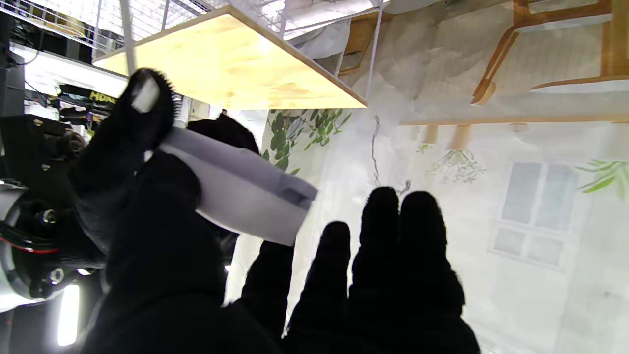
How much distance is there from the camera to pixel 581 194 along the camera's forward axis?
1.197 ft

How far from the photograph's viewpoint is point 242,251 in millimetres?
969

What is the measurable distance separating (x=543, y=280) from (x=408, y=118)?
0.372m

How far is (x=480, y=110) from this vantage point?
0.487 m

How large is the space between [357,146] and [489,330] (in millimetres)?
446

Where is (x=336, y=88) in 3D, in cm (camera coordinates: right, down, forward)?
(3.6, -13.1, 35.4)

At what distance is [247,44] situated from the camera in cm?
25.9

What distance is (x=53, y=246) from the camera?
15.8 cm

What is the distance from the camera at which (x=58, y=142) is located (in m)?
0.171

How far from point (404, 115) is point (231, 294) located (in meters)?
0.821

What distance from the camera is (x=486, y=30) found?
0.519 meters

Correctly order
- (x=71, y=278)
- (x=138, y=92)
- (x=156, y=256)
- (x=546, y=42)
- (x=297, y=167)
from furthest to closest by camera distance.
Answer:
(x=297, y=167) → (x=546, y=42) → (x=71, y=278) → (x=138, y=92) → (x=156, y=256)

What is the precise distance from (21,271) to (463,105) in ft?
2.031

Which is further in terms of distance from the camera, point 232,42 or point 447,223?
point 447,223

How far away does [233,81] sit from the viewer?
0.388 m

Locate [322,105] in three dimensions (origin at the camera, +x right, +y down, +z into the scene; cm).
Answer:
(2.3, -13.6, 44.3)

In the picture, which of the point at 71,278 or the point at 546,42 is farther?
the point at 546,42
